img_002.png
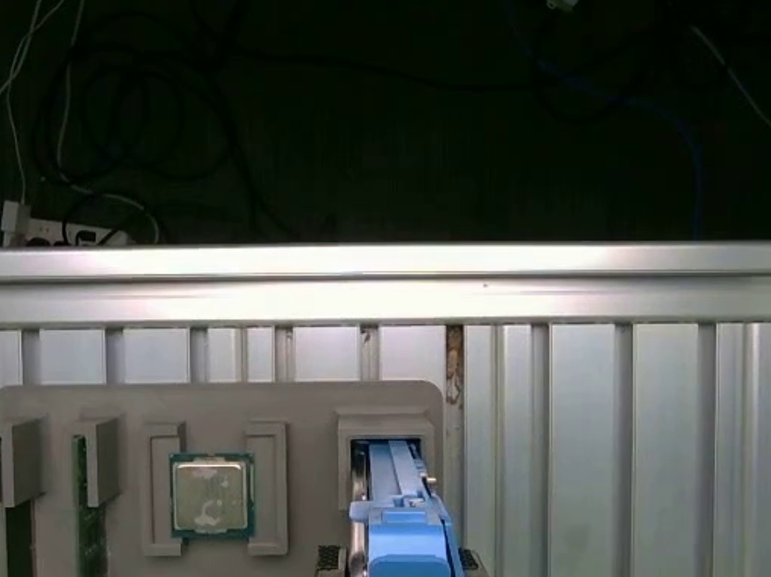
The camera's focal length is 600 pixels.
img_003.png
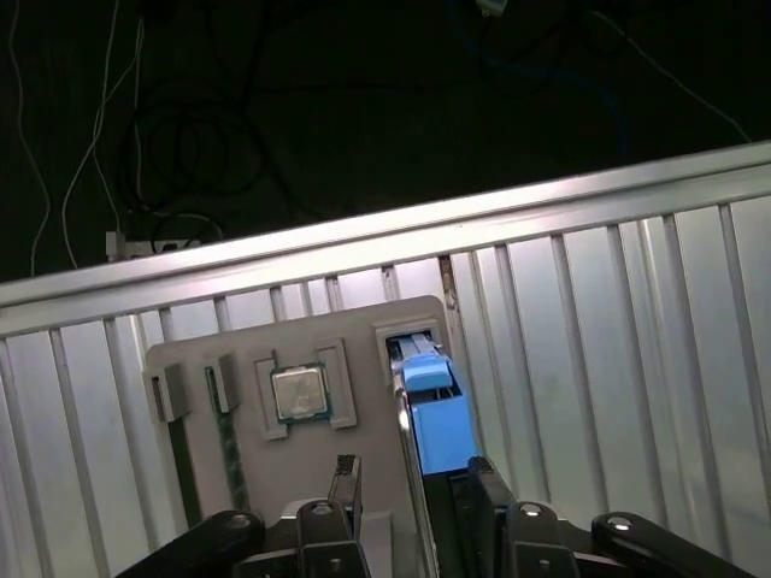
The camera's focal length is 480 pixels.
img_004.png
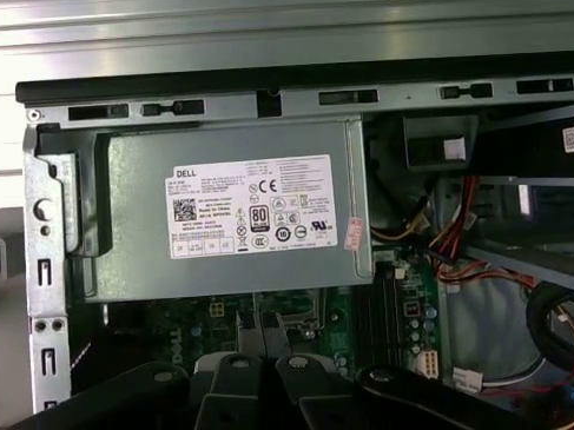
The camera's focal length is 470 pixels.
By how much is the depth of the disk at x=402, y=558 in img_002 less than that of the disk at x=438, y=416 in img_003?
0.044 m
